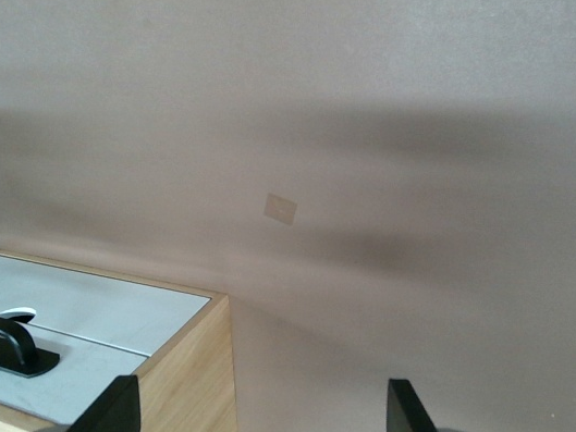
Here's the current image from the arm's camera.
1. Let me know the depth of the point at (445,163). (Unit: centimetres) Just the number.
32.3
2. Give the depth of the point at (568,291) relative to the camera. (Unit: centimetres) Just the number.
32.2
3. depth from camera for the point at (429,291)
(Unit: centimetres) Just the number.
35.7
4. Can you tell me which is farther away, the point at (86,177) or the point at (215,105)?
point at (86,177)
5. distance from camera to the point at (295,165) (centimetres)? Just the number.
36.1
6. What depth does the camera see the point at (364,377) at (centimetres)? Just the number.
40.3
